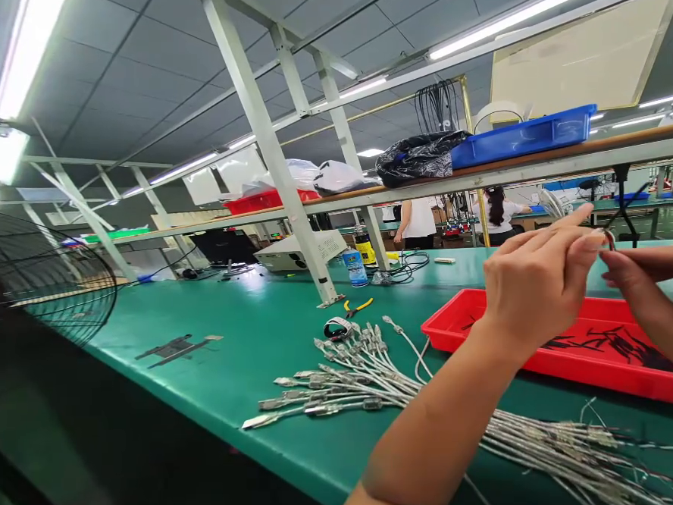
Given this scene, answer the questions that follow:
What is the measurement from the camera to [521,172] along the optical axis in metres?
0.36

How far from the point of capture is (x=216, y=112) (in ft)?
14.15

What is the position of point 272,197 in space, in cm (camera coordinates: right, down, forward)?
(-20.5, -25.0, 91.5)

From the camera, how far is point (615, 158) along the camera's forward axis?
0.885 feet

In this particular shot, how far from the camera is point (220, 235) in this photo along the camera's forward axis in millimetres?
2110

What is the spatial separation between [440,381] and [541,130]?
0.49 meters

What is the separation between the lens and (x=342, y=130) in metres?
0.97

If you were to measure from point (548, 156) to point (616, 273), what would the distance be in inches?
15.17

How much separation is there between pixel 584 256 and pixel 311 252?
28.79 inches

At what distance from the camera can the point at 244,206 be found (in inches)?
41.20

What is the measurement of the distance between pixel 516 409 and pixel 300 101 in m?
1.16

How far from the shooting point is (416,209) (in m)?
2.54

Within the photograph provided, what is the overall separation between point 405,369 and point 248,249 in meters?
2.09

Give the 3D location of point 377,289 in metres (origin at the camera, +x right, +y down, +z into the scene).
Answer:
(0.178, 0.217, 1.029)

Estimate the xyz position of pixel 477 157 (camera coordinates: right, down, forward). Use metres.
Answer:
(0.258, -0.241, 0.391)

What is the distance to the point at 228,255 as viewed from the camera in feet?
7.68

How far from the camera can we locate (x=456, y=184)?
0.46m
